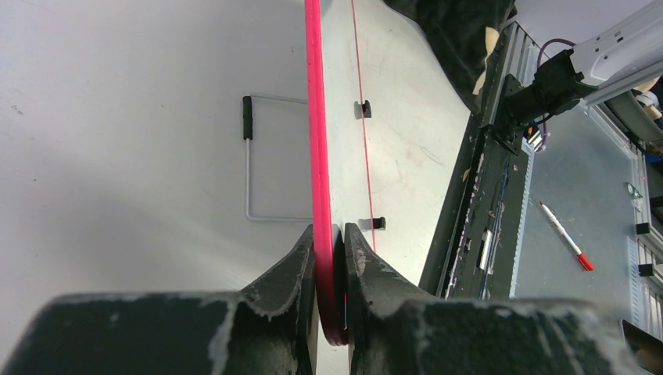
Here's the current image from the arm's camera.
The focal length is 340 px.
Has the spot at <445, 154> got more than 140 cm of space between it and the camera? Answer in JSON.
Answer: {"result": false}
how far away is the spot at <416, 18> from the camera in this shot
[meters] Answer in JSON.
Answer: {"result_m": 0.609}
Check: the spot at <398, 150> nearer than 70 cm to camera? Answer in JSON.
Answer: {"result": true}
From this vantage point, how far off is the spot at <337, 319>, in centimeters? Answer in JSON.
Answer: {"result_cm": 10.6}
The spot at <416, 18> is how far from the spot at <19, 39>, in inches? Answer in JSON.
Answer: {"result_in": 21.9}
